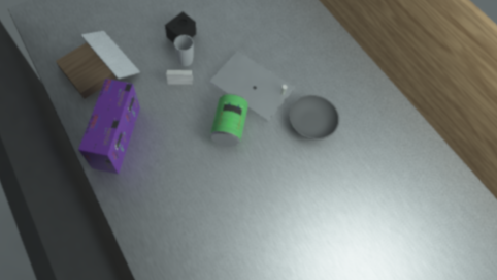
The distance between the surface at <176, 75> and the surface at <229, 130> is 21.6 cm.
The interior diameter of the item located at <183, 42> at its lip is 4.6 cm.
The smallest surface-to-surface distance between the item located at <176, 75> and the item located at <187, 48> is 4.0 cm.
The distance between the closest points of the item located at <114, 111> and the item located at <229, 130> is 19.4 cm.
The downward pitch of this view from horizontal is 65°.
